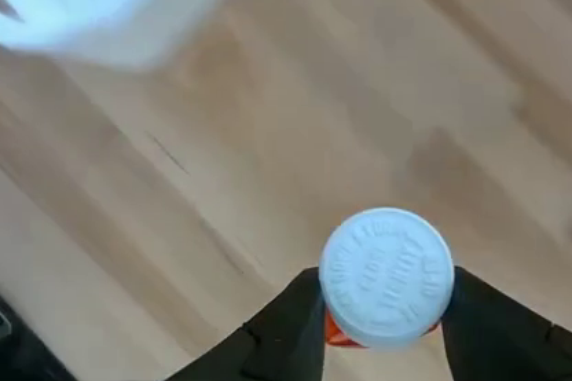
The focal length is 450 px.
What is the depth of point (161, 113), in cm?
26.8
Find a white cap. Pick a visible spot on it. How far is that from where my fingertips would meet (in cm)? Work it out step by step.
Where the fingertips would meet: at (393, 294), depth ≈ 10.9 cm
White cap: at (387, 278), depth ≈ 9.5 cm
Forward = object depth − fingertip depth = 9.5 − 10.9 = -1.4 cm
Right of the fingertips ≈ -0.3 cm
Down from the fingertips ≈ -0.6 cm
Distance = √(forward² + right² + down²) = √((-1.4)² + (-0.3)² + (-0.6)²) = 1.6 cm
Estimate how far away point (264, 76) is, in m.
0.26
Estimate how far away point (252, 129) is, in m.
0.26
